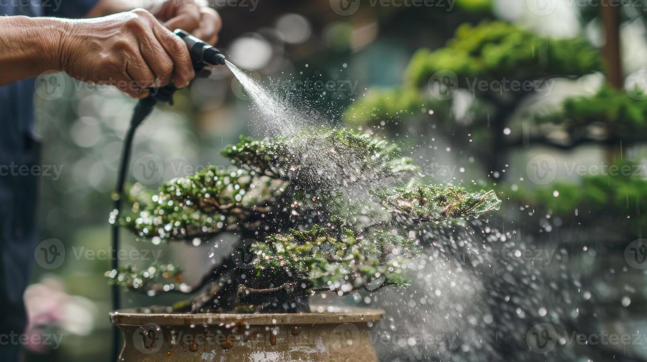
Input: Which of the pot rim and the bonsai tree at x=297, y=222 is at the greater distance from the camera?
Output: the bonsai tree
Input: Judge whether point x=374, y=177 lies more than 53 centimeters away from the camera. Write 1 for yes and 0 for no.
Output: 1
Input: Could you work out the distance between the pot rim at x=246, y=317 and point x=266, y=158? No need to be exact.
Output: 22 centimeters
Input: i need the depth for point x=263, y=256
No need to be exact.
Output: 68 centimeters
